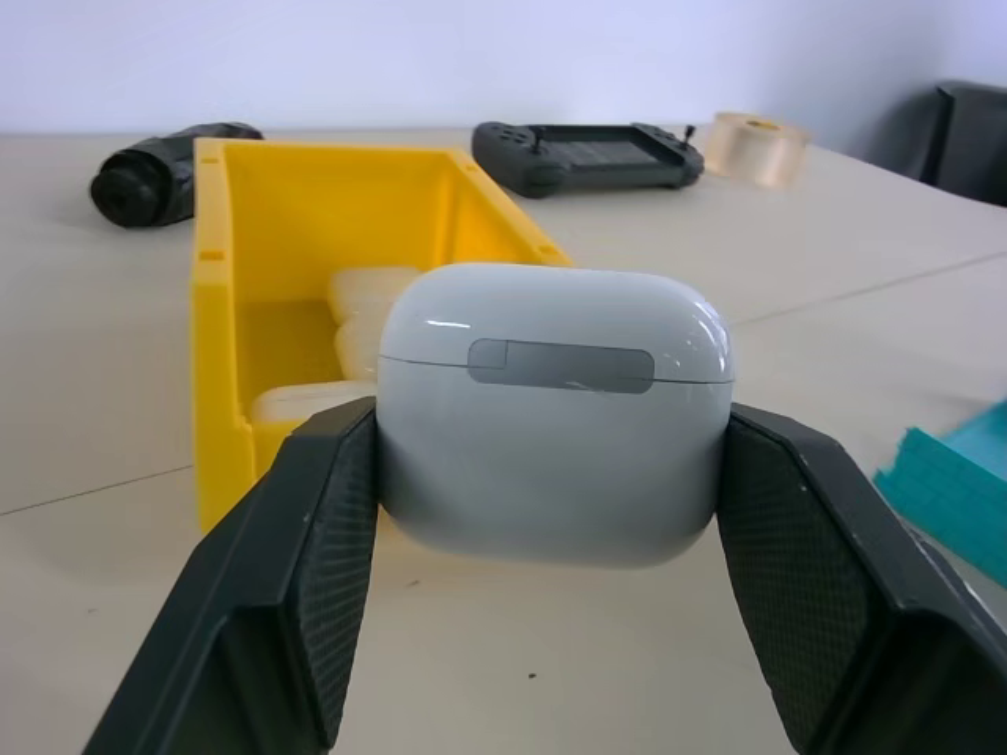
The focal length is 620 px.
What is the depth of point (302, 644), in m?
0.060
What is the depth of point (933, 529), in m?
0.270
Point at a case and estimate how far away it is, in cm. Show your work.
Pixel: (554, 412)
Opposite edges: (376, 402), (724, 426)
Size in pixels = √((724 − 376)² + (426 − 402)²) = 349 px
True size ≈ 4.9 cm
Distance from the camera = focal length × true size / size in pixels = 620 × 4.9 / 349 = 8.7 cm
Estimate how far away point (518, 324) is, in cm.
8.5
